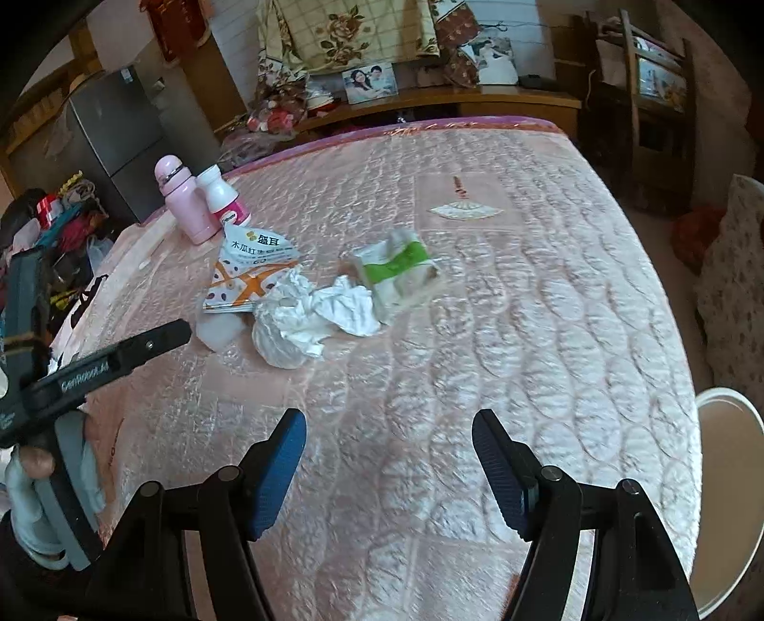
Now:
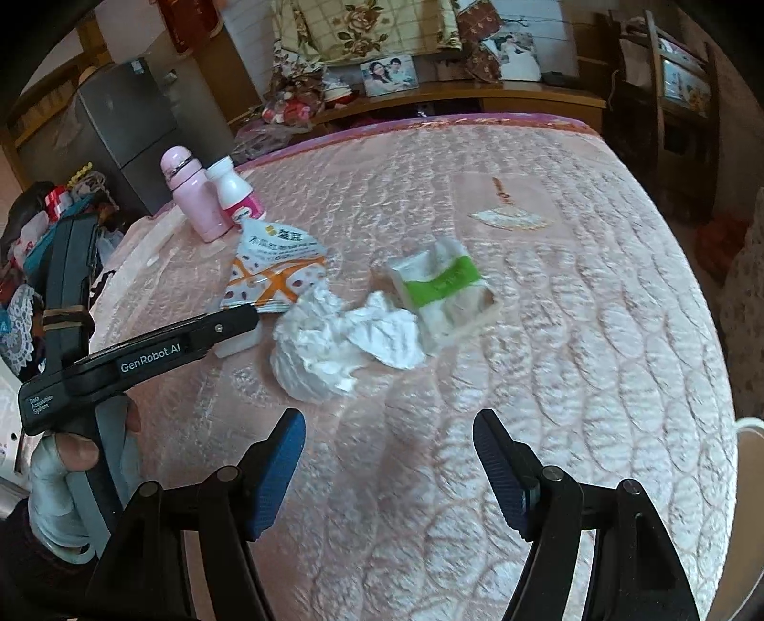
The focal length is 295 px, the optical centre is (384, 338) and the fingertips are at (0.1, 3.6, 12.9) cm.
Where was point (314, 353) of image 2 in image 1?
[289, 326]
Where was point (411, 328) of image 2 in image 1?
[367, 301]
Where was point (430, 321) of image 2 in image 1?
[383, 294]
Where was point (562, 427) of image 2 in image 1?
[502, 378]
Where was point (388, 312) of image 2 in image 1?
[349, 290]
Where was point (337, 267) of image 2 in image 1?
[311, 259]
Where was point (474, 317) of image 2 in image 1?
[420, 289]
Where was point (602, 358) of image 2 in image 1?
[541, 321]
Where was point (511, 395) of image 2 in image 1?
[454, 353]
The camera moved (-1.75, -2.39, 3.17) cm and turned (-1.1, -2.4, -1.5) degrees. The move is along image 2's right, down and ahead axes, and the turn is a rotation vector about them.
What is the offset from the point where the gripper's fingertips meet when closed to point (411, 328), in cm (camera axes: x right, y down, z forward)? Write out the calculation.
In image 1: (367, 301)
Lens distortion: small
With the camera's turn undone = (367, 301) rotated by (1.1, 2.4, 1.5) degrees = (380, 295)
Parallax in y = 295 - 328 = -33 px
Pixels from centre = 295 - 338 = -43 px
Depth = (focal length · move down - pixels from centre · move ahead) / parallax = (295 · (-2.39) - (-43) · 3.17) / (-33) = (-705.05 - (-136.31)) / (-33) = -568.74 / (-33) = 17.2 cm
Right of the camera = (x - centre x) · depth / focal length = (411 - 384) · 17.2 / 295 = 1.6 cm
Down from the camera = (y - centre y) · depth / focal length = (328 - 338) · 17.2 / 295 = -0.6 cm
From the fingertips = (right, down, depth) - fingertips = (1.6, -0.6, 17.2) - (0.1, 3.6, 12.9) = (1.5, -4.2, 4.3) cm
Between the fingers? no
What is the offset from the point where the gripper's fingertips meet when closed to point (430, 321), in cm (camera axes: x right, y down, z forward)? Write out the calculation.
In image 1: (383, 294)
Lens distortion: small
With the camera's turn undone = (383, 294) rotated by (1.1, 2.4, 1.5) degrees = (397, 288)
Parallax in x = 397 - 430 = -33 px
Pixels from centre = 397 - 384 = 13 px
Depth = (focal length · move right - pixels from centre · move ahead) / parallax = (295 · (-1.75) - 13 · 3.17) / (-33) = (-516.25 - 41.21) / (-33) = -557.46 / (-33) = 16.9 cm
Right of the camera = (x - centre x) · depth / focal length = (430 - 384) · 16.9 / 295 = 2.6 cm
Down from the camera = (y - centre y) · depth / focal length = (321 - 338) · 16.9 / 295 = -1.0 cm
From the fingertips = (right, down, depth) - fingertips = (2.6, -1.0, 16.9) - (0.1, 3.6, 12.9) = (2.5, -4.6, 4.0) cm
Between the fingers? no
